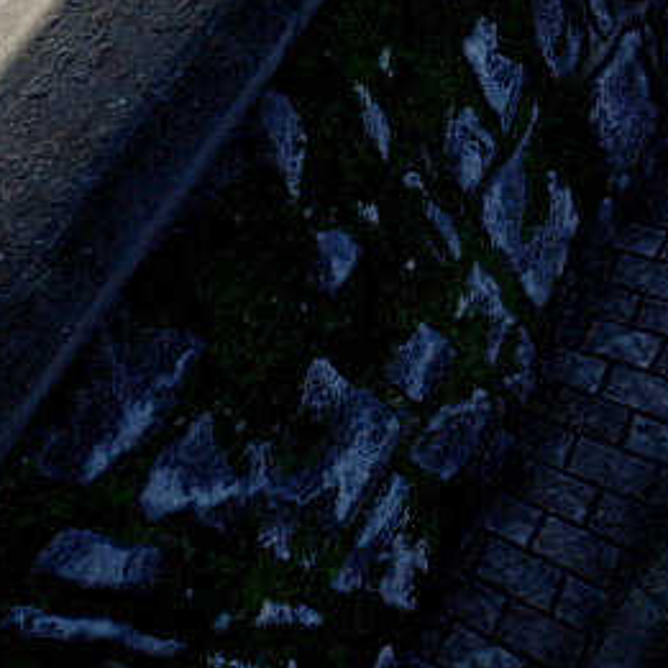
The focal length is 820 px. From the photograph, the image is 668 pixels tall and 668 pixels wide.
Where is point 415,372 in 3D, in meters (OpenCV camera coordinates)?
(0.31, 0.13, 2.89)

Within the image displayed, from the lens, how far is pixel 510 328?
3.35m

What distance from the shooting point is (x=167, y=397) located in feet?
6.82

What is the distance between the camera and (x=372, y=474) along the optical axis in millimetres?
2868

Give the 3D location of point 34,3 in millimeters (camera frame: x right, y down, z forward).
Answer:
(-531, -606, 1543)

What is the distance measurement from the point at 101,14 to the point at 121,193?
32 centimetres

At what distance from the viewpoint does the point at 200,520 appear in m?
2.30

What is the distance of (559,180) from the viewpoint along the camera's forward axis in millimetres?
3303

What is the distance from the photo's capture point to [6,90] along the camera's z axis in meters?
1.46

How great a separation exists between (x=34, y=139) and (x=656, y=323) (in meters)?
2.92

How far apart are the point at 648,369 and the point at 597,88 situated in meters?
1.26

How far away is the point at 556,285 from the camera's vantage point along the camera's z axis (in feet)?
11.7

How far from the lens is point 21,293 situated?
1456 mm

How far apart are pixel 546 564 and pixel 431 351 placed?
3.71 ft

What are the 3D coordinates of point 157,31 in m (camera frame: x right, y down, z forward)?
(-0.31, -0.56, 1.52)

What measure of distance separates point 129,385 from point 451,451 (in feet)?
5.32

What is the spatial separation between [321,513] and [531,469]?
1.27 metres

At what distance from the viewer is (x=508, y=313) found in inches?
130
